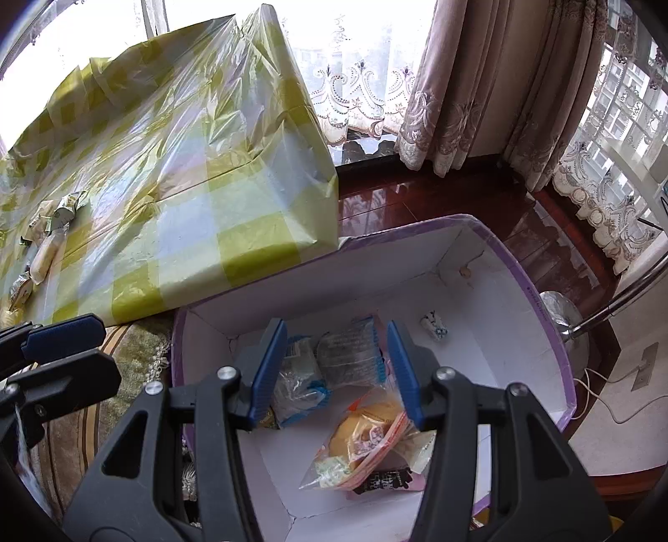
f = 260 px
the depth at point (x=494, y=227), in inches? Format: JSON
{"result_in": 44.1}

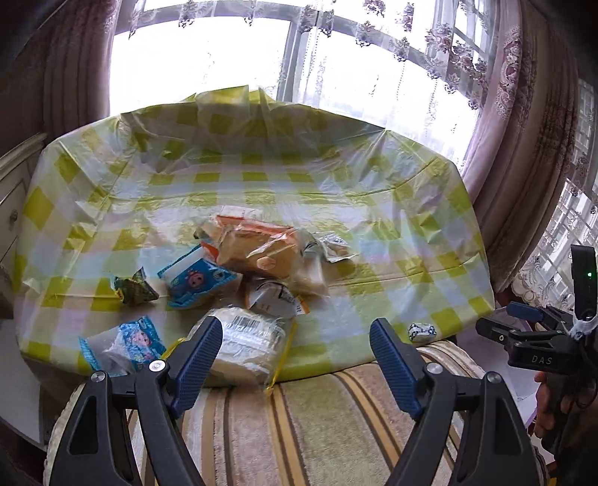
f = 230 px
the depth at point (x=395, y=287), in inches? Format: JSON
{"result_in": 12.2}

